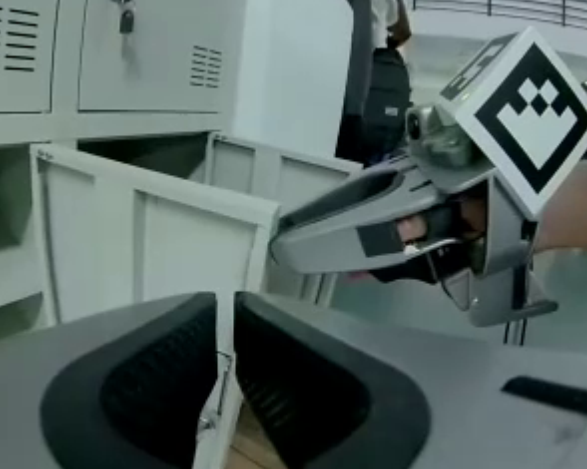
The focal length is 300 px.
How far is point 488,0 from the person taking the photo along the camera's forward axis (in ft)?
15.964

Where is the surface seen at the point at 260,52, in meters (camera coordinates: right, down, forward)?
(-0.051, -0.329, 0.482)

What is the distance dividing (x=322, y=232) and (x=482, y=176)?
9.0 centimetres

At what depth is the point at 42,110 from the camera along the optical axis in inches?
8.85

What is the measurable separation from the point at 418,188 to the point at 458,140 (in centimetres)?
3.5

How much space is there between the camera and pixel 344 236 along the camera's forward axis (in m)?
0.178

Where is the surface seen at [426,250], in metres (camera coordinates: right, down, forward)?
(0.076, 0.011, 0.177)

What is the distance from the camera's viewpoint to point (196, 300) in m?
0.105

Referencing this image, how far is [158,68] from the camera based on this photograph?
0.334 meters

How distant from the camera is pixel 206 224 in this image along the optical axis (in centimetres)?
21.1

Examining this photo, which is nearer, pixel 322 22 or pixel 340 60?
pixel 322 22

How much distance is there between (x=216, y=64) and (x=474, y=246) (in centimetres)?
44.7

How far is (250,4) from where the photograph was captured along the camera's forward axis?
1.446ft

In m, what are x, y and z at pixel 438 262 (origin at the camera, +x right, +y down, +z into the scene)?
(0.096, 0.021, 0.204)

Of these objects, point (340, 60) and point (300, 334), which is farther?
point (340, 60)

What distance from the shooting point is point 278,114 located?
588mm

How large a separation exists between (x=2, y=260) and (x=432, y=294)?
5.233ft

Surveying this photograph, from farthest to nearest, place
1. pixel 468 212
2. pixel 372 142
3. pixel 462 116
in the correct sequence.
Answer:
1. pixel 372 142
2. pixel 468 212
3. pixel 462 116

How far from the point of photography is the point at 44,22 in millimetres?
183

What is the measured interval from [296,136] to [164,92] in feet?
1.286

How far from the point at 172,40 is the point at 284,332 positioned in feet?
1.353

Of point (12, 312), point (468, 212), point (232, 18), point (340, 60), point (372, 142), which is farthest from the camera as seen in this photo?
point (372, 142)

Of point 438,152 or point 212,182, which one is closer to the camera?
point 438,152
